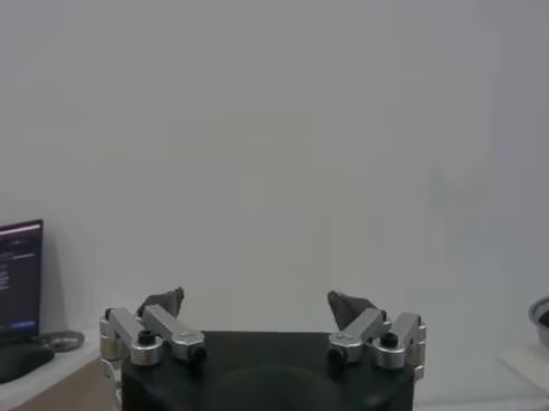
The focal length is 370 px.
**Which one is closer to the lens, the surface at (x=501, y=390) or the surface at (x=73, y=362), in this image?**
The surface at (x=73, y=362)

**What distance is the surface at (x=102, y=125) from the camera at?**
76 cm

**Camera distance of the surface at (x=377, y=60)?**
70 cm

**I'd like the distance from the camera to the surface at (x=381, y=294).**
69 cm

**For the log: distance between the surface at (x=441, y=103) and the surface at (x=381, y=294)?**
36 cm

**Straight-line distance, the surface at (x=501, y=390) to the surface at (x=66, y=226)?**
88 cm

